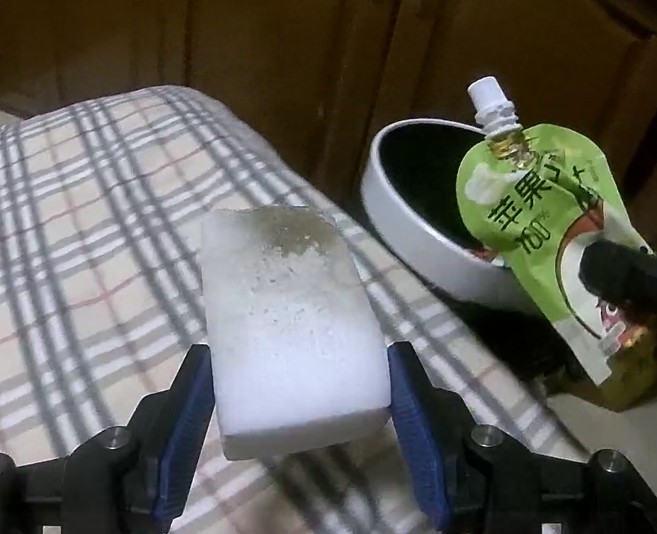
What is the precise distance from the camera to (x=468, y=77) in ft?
1.964

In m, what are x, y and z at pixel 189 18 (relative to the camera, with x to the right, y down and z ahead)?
(-0.249, -0.456, 0.683)

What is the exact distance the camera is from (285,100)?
0.738 m

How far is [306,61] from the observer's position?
26.52 inches

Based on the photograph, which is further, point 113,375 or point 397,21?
point 397,21

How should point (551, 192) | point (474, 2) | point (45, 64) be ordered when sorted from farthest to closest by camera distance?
point (45, 64)
point (474, 2)
point (551, 192)

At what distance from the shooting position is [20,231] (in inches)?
8.97

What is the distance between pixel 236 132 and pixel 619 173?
614 millimetres

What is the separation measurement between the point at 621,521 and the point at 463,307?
0.640 feet

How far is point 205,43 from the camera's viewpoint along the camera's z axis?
71.0 cm

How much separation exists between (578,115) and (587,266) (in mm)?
552

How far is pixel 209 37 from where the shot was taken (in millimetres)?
701

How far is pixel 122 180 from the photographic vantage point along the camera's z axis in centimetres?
26.7

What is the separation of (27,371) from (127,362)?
2.09 inches

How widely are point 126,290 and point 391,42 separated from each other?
0.563 metres

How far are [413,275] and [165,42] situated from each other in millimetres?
751

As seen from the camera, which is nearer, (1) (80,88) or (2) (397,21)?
(2) (397,21)

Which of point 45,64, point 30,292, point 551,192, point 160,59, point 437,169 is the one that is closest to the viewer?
point 551,192

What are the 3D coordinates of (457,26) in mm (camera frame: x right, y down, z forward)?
(195, -344, 550)

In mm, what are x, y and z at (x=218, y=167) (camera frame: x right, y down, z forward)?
(-73, -66, 282)

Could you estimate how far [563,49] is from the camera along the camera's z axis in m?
0.508

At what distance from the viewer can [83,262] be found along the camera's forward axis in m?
0.224

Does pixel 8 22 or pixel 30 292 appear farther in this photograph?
pixel 8 22
